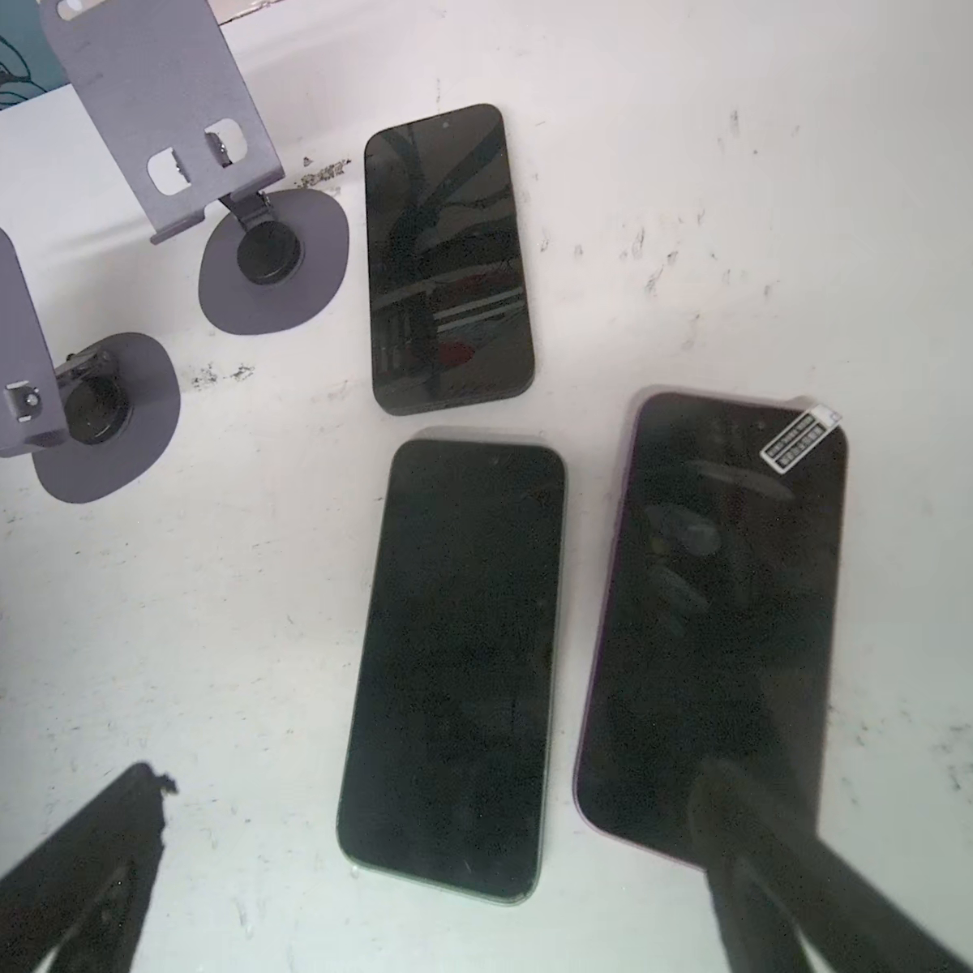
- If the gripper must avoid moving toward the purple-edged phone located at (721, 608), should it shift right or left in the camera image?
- Left
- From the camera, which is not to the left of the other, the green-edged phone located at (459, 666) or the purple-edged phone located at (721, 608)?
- The purple-edged phone
